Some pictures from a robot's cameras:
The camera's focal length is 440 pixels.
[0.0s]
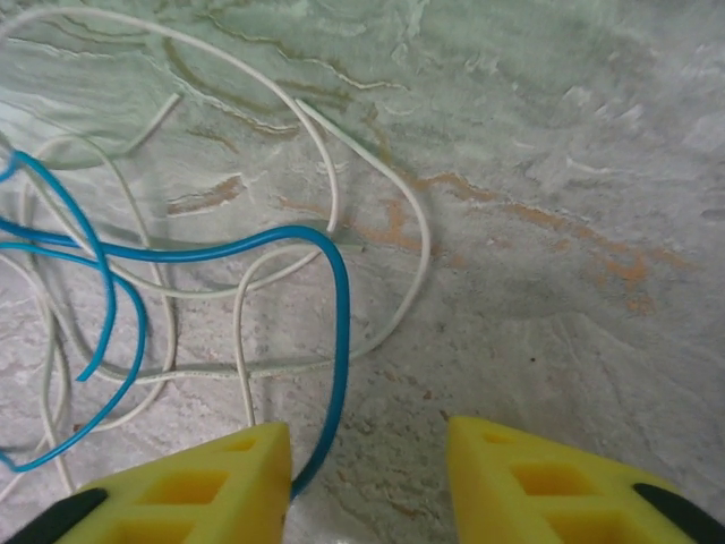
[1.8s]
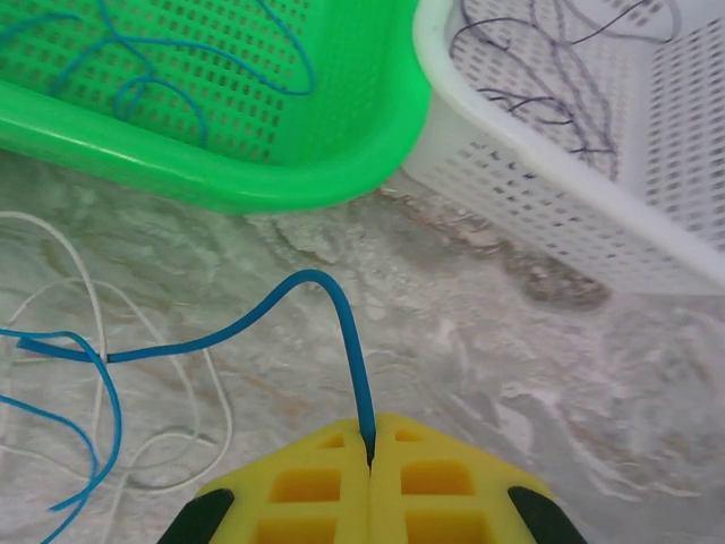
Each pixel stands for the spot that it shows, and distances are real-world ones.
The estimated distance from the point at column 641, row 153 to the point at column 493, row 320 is 215 millimeters.
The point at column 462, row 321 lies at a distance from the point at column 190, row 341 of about 152 millimeters.
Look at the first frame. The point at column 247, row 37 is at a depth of 119 millimeters.
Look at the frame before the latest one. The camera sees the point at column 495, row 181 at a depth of 99 millimeters.
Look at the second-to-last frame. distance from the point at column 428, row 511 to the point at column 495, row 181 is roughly 75 millimeters
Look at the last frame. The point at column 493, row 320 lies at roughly 274 millimeters from the camera.
